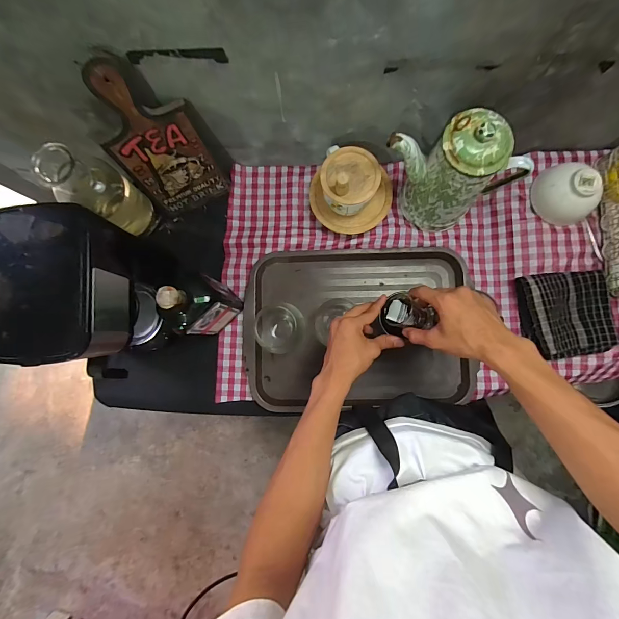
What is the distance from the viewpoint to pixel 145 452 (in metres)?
1.26

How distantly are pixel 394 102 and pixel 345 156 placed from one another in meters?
0.10

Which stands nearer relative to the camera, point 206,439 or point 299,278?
point 299,278

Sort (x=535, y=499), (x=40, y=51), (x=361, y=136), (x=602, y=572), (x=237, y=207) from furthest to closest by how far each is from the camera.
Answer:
(x=237, y=207) → (x=361, y=136) → (x=40, y=51) → (x=535, y=499) → (x=602, y=572)

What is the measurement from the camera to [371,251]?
62.3 cm

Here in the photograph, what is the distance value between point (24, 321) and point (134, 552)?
1.25 meters

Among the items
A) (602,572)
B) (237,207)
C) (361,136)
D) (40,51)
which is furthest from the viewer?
(237,207)

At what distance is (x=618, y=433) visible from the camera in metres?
0.29

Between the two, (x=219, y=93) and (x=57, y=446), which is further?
(x=57, y=446)

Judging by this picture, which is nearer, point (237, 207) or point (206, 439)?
point (237, 207)

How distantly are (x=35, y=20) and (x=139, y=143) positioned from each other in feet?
0.51

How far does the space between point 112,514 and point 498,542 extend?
1423 millimetres

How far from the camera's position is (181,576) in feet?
3.83

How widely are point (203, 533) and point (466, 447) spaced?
1.21m

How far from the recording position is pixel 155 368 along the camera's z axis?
0.60 metres

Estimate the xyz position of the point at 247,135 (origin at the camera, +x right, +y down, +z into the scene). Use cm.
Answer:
(-10.9, -30.5, 55.9)

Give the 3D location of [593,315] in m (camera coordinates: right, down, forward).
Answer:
(0.489, 0.011, 0.550)

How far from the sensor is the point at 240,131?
548 mm

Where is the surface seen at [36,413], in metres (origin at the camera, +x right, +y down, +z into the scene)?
(-1.064, 0.405, 1.247)

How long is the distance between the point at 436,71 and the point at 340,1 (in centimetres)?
16.4

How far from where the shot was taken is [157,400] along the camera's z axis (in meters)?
0.60

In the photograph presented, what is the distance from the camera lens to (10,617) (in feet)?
3.67

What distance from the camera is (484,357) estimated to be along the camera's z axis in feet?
1.18
